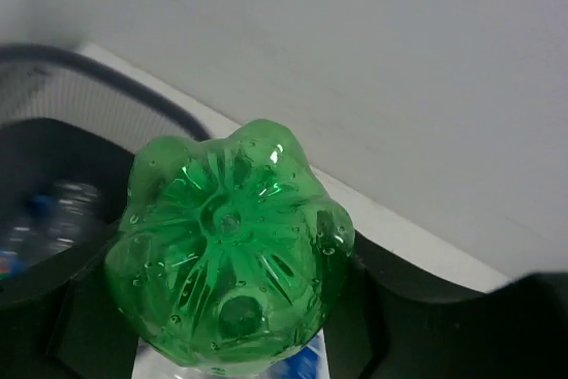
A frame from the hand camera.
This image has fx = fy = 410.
the green bottle located at (232, 247) less than 0.1 metres from the end effector fingertips
(Y/N) -> Y
